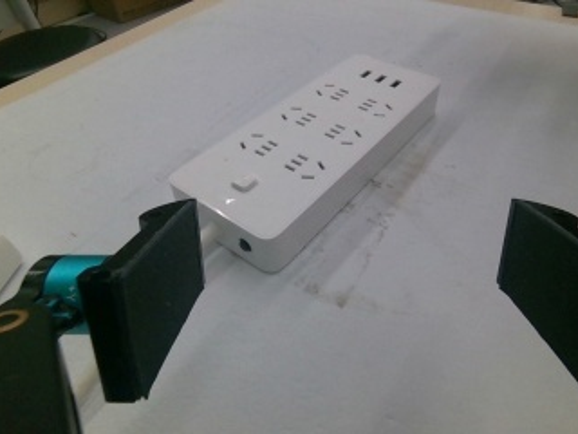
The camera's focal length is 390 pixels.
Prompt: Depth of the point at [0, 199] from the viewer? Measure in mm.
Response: 285 mm

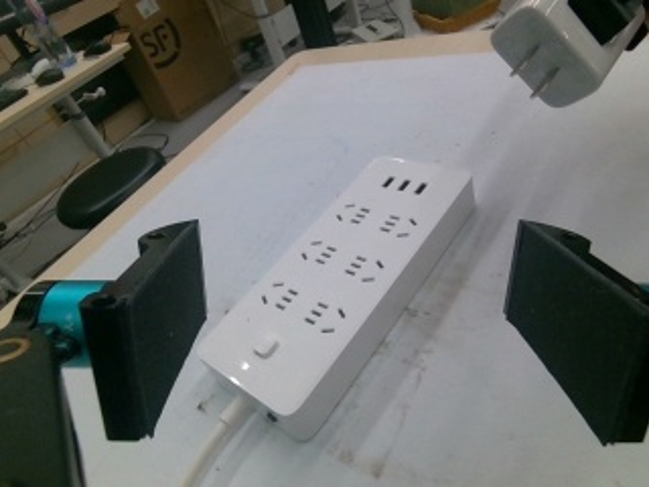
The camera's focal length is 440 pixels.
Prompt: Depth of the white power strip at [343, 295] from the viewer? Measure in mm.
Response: 270 mm

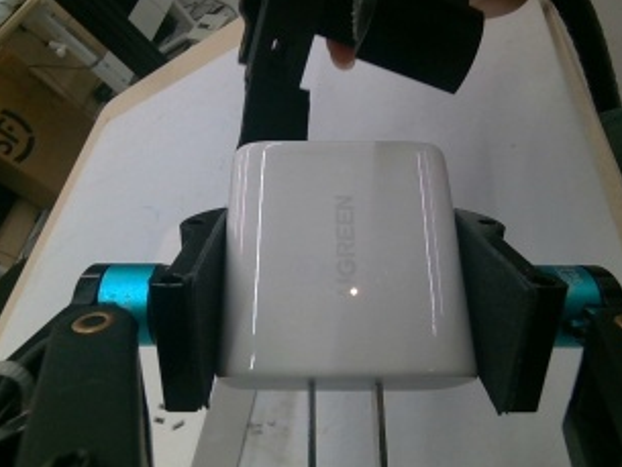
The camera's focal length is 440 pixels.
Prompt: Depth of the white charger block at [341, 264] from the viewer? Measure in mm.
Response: 91 mm

